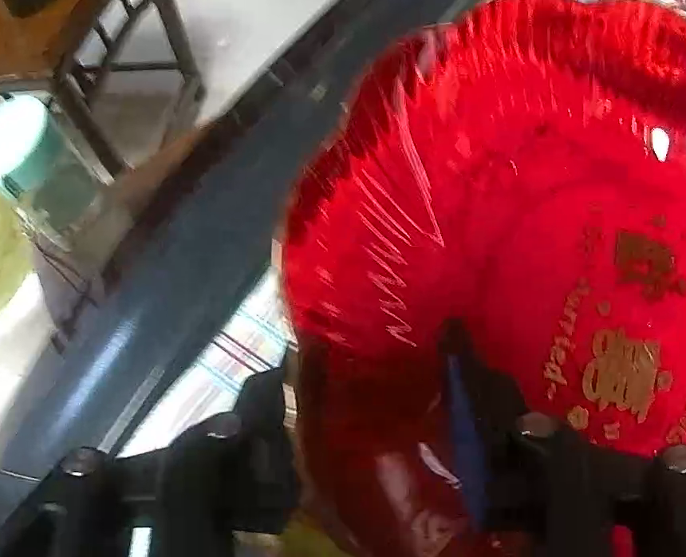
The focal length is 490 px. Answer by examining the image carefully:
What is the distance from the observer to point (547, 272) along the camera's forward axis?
140 millimetres

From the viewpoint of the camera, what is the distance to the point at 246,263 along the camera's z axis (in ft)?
0.499

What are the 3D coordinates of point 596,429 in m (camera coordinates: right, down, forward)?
(0.069, 0.044, 0.120)

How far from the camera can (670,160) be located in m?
0.149

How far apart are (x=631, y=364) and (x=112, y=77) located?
4.330 ft

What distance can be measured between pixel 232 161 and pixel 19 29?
743mm

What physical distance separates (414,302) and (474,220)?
3.4 cm

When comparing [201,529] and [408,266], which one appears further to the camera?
[408,266]

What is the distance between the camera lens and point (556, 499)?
0.204ft

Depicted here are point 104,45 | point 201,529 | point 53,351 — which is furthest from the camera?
point 104,45

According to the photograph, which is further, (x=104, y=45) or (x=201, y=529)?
(x=104, y=45)

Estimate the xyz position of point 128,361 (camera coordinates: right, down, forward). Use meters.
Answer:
(-0.067, 0.028, 0.142)

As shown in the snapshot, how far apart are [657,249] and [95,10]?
78.5 centimetres

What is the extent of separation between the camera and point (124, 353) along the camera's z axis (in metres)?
0.143

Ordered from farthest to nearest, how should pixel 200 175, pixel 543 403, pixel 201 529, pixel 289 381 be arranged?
pixel 200 175 → pixel 543 403 → pixel 289 381 → pixel 201 529

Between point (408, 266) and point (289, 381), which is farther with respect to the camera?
point (408, 266)

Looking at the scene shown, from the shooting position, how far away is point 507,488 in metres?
0.074

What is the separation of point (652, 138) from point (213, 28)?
4.301 ft

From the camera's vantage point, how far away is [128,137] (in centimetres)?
103.6

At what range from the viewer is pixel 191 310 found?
14.7cm

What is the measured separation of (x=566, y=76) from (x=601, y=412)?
4.72 inches

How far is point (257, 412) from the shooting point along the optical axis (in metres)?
0.095

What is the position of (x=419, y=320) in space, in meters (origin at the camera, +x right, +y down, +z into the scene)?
(0.022, 0.012, 0.138)
